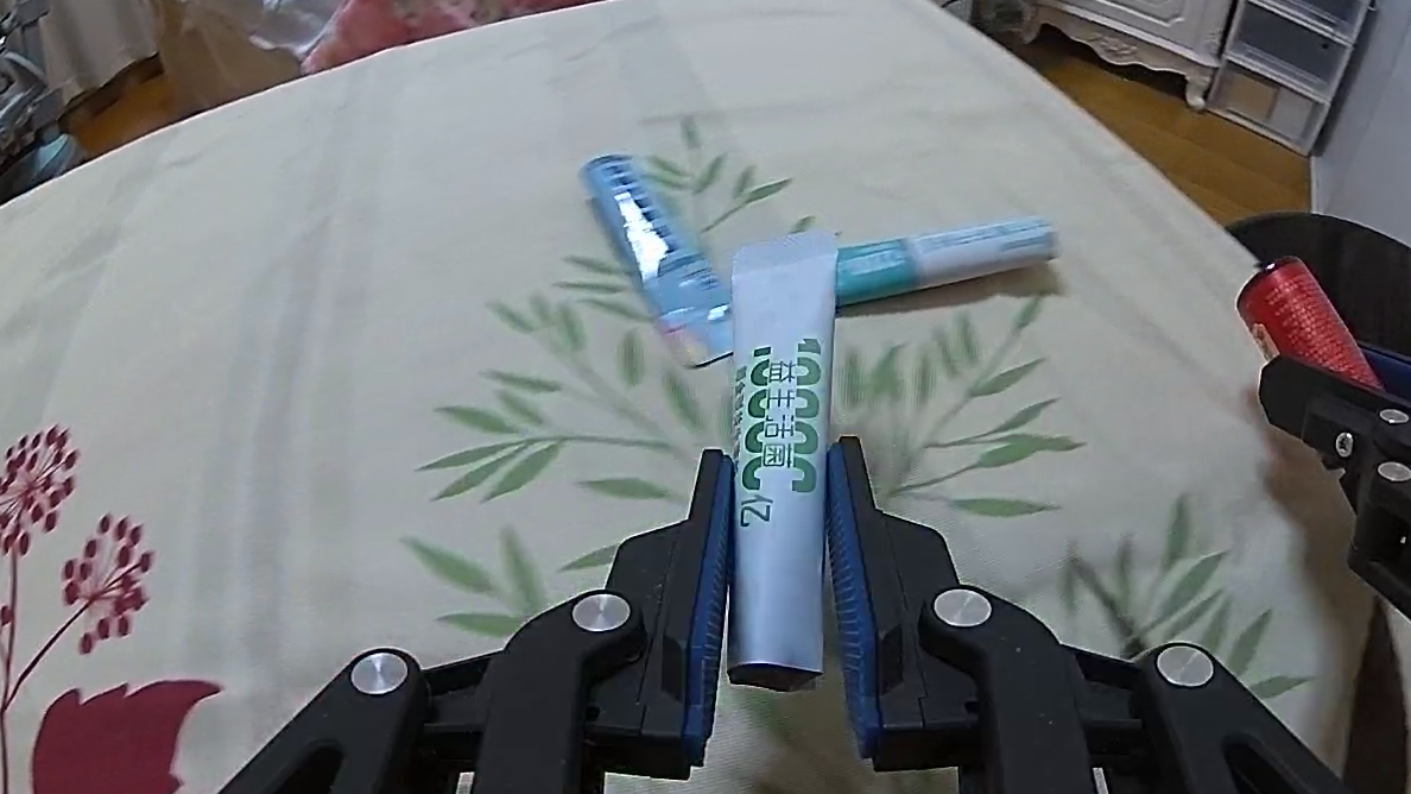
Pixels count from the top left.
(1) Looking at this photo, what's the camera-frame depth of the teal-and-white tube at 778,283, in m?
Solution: Around 0.144 m.
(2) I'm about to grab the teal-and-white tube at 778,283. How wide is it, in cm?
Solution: I'd put it at 1.5 cm.
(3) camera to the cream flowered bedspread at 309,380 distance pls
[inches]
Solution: The camera is 7.1 in from the cream flowered bedspread at 309,380.
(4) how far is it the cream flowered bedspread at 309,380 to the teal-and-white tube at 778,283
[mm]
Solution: Approximately 144 mm.
